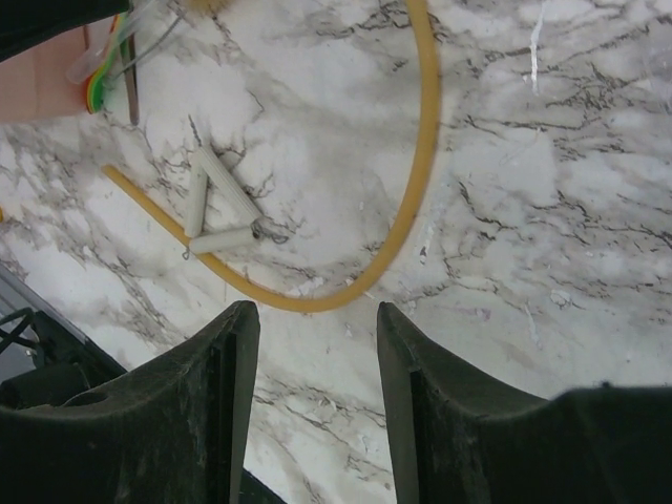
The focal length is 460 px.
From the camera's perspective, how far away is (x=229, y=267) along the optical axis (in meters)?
0.293

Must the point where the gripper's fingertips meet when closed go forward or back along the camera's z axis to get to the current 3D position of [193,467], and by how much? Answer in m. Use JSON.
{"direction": "back", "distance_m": 0.067}

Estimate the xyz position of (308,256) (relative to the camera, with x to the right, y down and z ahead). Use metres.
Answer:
(-0.016, 0.003, 0.255)

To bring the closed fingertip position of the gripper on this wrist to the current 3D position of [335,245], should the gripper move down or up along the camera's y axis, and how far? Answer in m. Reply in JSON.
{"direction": "up", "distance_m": 0.023}

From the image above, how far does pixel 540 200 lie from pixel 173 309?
0.262 metres

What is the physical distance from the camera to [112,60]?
308mm

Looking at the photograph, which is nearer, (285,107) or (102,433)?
(102,433)

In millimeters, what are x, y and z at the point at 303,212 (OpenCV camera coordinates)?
(-18, -21, 250)

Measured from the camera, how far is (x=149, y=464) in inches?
2.49

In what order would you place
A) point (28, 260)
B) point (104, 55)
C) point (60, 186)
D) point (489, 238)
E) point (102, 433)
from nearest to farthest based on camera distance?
point (102, 433), point (489, 238), point (104, 55), point (60, 186), point (28, 260)

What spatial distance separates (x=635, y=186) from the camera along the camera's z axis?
16.4 cm

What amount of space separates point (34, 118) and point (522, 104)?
300 millimetres

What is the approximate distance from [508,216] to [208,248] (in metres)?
0.180

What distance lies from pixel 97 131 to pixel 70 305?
18.0 centimetres

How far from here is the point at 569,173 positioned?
0.175 metres

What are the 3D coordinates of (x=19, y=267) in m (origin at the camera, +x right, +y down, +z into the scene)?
(-0.337, 0.016, 0.478)

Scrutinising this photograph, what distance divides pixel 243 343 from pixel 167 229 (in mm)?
213

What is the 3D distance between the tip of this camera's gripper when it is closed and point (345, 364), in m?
0.116

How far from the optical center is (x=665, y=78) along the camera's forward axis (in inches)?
6.02

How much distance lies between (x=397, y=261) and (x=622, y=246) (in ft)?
0.309

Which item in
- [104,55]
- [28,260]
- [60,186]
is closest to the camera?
[104,55]

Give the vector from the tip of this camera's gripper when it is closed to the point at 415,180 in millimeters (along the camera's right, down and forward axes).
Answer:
(42, -52, 57)

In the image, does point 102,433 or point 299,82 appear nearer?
point 102,433

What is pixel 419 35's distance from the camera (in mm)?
193

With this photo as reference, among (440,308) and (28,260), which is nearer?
(440,308)

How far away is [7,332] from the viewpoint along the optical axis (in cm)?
46.3

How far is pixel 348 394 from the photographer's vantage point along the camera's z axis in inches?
10.25
